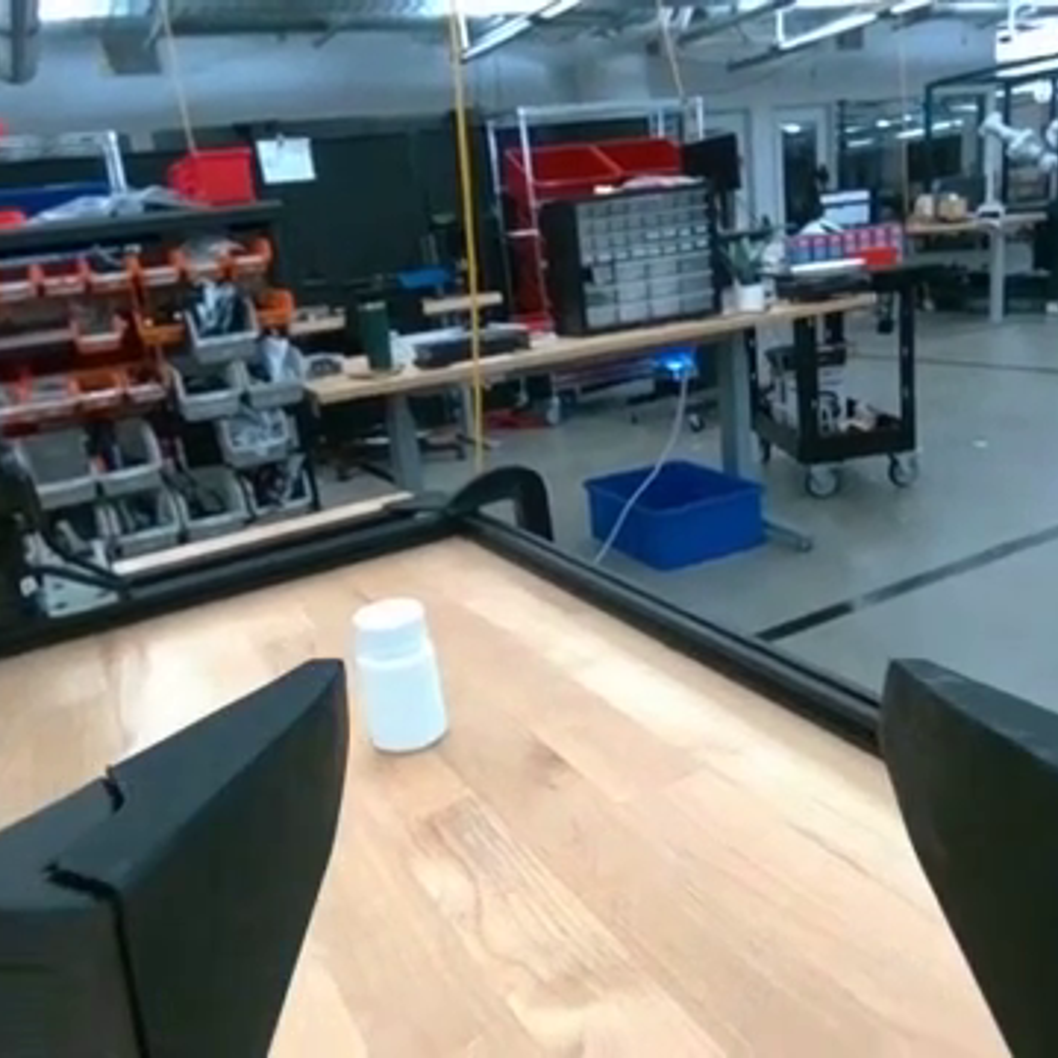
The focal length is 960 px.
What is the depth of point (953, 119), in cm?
503.2
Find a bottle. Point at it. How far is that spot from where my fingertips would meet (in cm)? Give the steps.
Where the fingertips would meet: at (611, 696), depth ≈ 10.9 cm
Bottle: at (401, 680), depth ≈ 47.4 cm
Forward = object depth − fingertip depth = 47.4 − 10.9 = 36.5 cm
Right of the fingertips ≈ -6.9 cm
Down from the fingertips ≈ 5.4 cm
Total distance = √(forward² + right² + down²) = √(36.5² + (-6.9)² + 5.4²) = 37.5 cm
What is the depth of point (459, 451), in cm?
374.2
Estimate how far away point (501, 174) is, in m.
4.631
